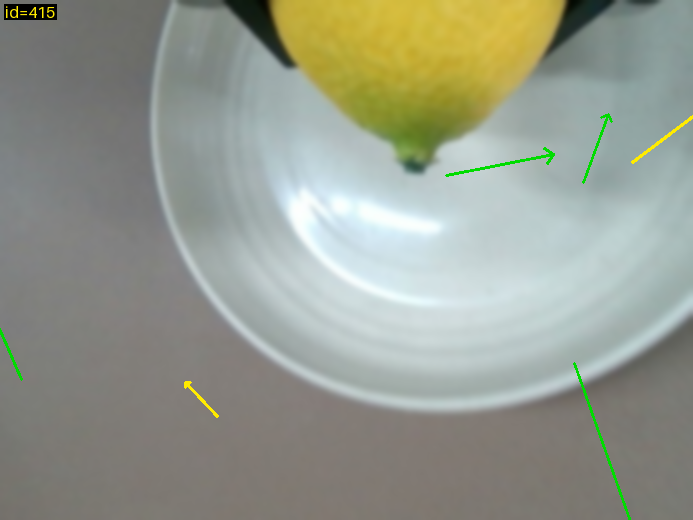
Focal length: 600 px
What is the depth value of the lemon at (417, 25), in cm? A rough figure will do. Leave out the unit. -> 10
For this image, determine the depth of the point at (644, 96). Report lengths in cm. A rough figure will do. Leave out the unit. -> 16
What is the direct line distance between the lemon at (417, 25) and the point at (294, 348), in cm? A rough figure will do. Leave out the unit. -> 11
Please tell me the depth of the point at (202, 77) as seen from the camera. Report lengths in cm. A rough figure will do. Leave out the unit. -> 21
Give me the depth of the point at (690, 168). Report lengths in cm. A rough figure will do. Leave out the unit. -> 16
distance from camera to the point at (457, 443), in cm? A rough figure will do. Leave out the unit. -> 19
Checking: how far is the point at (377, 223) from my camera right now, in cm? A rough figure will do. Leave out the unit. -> 19
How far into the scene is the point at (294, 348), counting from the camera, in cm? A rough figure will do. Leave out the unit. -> 19
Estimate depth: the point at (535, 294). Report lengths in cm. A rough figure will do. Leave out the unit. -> 17
